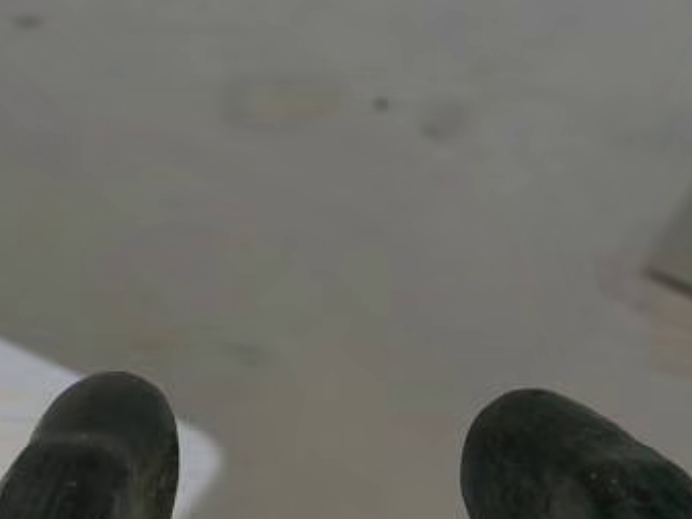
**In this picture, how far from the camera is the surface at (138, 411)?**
8.6 centimeters

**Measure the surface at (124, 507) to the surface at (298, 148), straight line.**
45.9 centimeters

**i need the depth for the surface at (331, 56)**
50.6 centimeters

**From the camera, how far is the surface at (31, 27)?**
52.3 centimeters

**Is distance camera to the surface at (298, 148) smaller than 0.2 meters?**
no

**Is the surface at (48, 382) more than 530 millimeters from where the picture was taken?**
no

